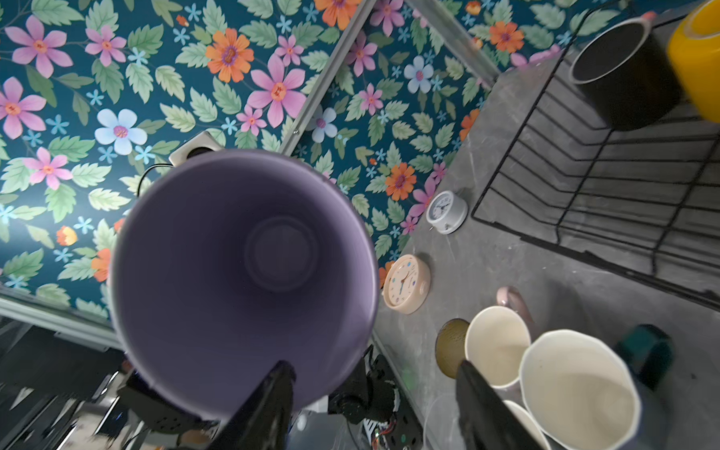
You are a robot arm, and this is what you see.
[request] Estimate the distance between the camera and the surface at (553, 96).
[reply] 0.507 metres.
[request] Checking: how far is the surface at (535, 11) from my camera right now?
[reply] 0.542 metres.
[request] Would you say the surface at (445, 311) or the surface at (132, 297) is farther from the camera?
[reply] The surface at (445, 311).
